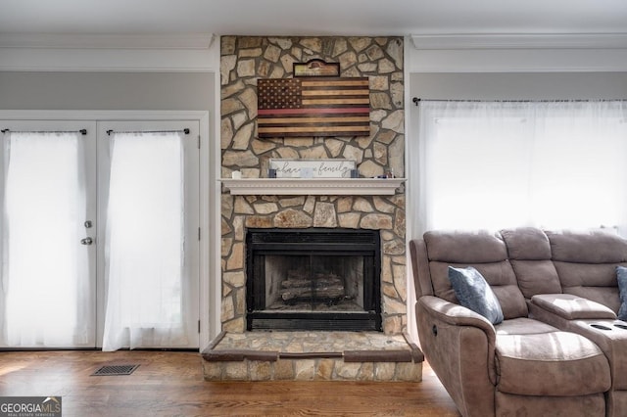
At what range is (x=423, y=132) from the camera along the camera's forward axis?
301cm

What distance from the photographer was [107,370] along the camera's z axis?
8.72 feet

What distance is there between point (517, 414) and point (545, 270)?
1.21m

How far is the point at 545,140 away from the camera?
300 cm

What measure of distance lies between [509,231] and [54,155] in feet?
12.6

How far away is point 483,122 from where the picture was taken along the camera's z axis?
3.01 metres

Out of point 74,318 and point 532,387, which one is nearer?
point 532,387

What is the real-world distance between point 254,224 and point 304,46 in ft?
5.26

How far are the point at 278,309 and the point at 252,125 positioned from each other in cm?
162

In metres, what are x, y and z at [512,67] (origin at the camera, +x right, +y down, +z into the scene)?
(1.73, -1.23, 3.03)

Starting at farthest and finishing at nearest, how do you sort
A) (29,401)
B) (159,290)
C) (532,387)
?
(159,290)
(29,401)
(532,387)

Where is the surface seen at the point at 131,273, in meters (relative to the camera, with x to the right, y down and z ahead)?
(-1.53, 0.55, 2.96)

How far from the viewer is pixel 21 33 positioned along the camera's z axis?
9.68ft

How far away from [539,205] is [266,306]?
2.51m

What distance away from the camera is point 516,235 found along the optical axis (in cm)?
274

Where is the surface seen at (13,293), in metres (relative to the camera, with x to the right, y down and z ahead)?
(-2.55, 0.72, 2.98)

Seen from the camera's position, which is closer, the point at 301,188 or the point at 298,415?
the point at 298,415

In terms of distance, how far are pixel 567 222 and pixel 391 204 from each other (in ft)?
4.94

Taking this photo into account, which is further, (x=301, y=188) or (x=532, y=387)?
(x=301, y=188)

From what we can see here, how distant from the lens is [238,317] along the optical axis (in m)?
2.98

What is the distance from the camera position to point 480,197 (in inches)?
118

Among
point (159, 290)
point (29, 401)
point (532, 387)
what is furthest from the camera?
point (159, 290)

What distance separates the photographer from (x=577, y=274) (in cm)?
262
